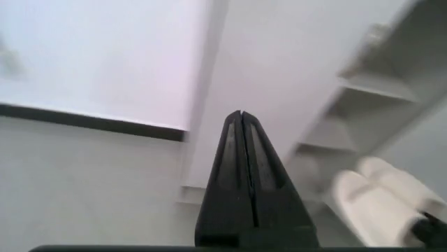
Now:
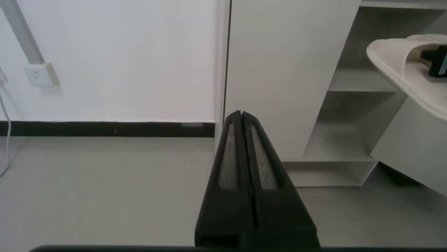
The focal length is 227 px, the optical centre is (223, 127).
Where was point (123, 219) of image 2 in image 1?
[82, 216]
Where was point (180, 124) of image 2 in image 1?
[150, 126]
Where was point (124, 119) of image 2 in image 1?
[92, 113]
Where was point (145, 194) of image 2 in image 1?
[105, 194]
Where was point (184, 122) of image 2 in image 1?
[153, 125]
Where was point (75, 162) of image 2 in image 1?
[39, 149]
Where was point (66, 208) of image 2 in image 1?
[27, 199]
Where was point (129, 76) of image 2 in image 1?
[99, 79]
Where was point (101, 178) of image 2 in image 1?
[64, 171]
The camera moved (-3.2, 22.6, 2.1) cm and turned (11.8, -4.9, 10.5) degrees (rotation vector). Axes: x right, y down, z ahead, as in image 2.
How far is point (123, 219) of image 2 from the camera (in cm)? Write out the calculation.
In image 1: (82, 216)
Lens distortion: small
Corrected for the turn = (82, 216) rotated by (-11.8, 4.9, -10.5) degrees = (116, 295)
Disparity in y = 295 - 219 = 76 px
Pixels from centre = 295 - 127 = 168 px
Depth = (focal length * move down - pixels from centre * move ahead) / disparity = (227 * 22.6 - 168 * 2.1) / 76 = (5130.2 - 352.8) / 76 = 4777.4 / 76 = 62.9 cm
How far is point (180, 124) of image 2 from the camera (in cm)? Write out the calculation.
In image 1: (150, 126)
Lens distortion: small
Corrected for the turn = (150, 126) rotated by (-11.8, 4.9, -10.5) degrees = (175, 184)
Disparity in y = 184 - 124 = 60 px
Pixels from centre = 184 - 127 = 57 px
Depth = (focal length * move down - pixels from centre * move ahead) / disparity = (227 * 22.6 - 57 * 2.1) / 60 = (5130.2 - 119.7) / 60 = 5010.5 / 60 = 83.5 cm
